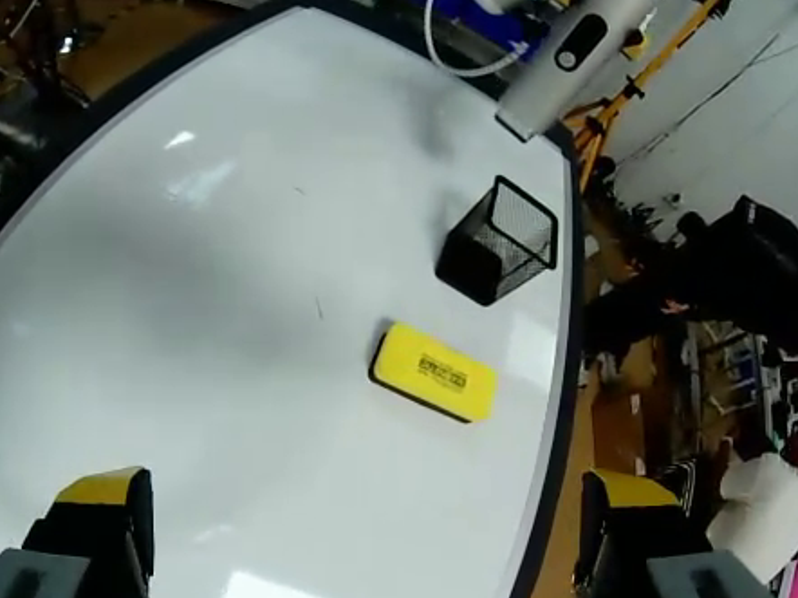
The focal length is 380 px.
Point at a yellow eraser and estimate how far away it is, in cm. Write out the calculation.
Position in the image: (419, 367)
Endpoints: (423, 404), (447, 349)
Span in pixels = √((447 - 423)² + (404 - 349)²) = 60 px
Physical span ≈ 5.0 cm
Distance = focal length · physical span / span in pixels = 380 · 5.0 / 60 = 31.7 cm
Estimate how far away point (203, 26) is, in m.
1.554
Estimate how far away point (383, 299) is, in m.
0.347
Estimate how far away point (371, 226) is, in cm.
37.4
